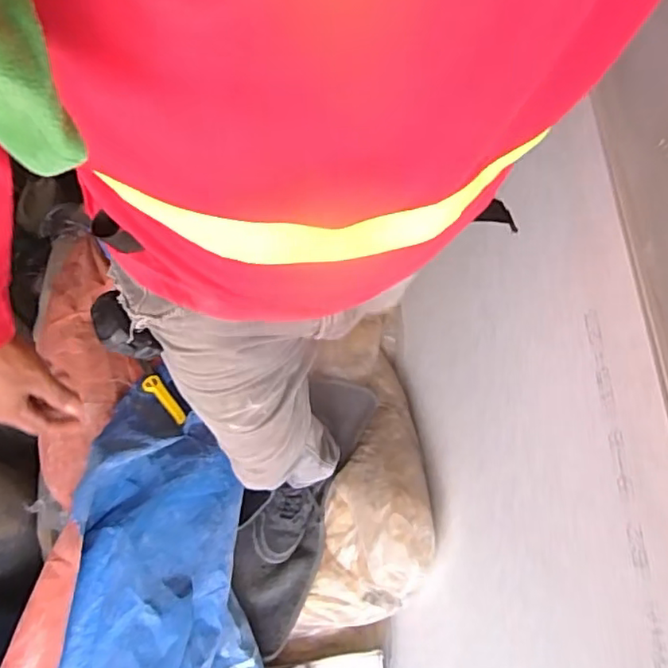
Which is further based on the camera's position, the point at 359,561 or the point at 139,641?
the point at 359,561

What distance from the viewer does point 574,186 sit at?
2.228 ft

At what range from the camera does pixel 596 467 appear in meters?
0.60

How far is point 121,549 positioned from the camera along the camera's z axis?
986 mm

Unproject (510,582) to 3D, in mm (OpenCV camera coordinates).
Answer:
(247, 348, 837)

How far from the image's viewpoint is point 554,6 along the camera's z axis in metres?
0.20

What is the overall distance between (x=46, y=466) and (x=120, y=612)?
0.927 ft

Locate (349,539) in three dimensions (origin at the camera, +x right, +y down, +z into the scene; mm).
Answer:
(32, 422, 1228)

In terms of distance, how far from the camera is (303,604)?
1.20 m

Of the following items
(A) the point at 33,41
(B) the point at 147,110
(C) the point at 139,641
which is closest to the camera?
(A) the point at 33,41

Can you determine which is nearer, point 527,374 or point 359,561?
point 527,374

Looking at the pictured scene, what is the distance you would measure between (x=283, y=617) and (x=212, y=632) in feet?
0.87

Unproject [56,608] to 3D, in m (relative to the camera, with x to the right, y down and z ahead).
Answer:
(-0.465, 0.461, 0.998)

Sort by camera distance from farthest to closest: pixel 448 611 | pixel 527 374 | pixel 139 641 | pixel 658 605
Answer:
pixel 448 611, pixel 139 641, pixel 527 374, pixel 658 605

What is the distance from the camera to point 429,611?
115.9 centimetres

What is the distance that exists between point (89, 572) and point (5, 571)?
33.3cm

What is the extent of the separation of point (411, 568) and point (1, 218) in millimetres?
865

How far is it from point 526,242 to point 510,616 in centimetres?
51.6

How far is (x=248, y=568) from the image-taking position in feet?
4.00

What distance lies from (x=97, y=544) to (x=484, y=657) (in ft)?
2.12

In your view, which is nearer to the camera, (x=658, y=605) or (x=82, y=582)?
(x=658, y=605)

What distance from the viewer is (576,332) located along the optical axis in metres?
0.66

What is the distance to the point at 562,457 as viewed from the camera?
68.8cm
